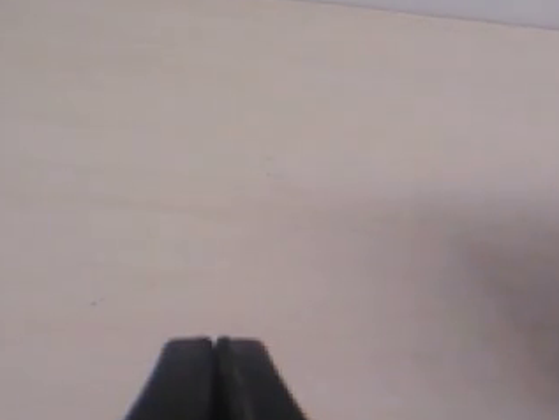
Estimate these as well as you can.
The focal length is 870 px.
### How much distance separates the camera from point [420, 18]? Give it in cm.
67.7 centimetres

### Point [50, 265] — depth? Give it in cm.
38.6 centimetres

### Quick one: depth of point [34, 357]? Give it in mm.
343 millimetres

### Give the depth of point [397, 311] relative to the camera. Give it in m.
0.405 metres

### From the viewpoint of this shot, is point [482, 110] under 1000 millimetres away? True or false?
true

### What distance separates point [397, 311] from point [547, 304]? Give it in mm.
77 millimetres

